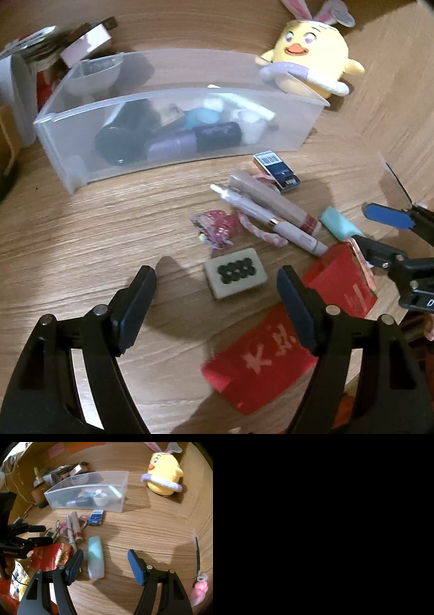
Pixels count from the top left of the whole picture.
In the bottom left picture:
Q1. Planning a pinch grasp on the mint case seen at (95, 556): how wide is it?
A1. 25 millimetres

